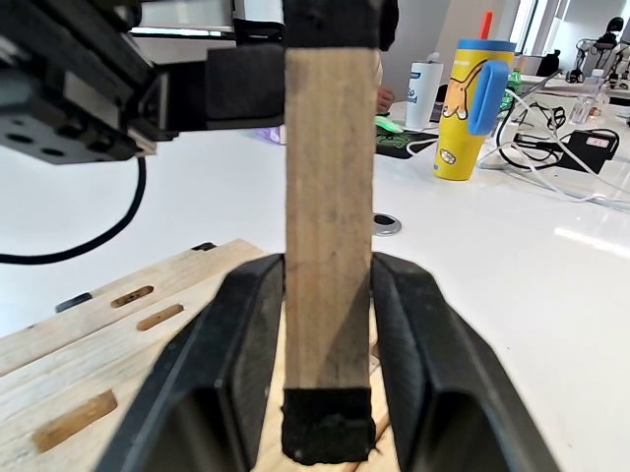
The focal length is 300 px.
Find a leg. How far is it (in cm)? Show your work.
Pixel: (331, 187)
Endpoints: (287, 232), (371, 232)
Size in the image = 371 - 287 = 84 px
Actual size: about 2.5 cm
Distance = focal length * actual size / size in the image = 300 * 2.5 / 84 = 8.9 cm
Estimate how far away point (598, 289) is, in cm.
28.7
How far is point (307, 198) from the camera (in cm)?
8.8
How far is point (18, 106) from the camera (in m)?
0.073
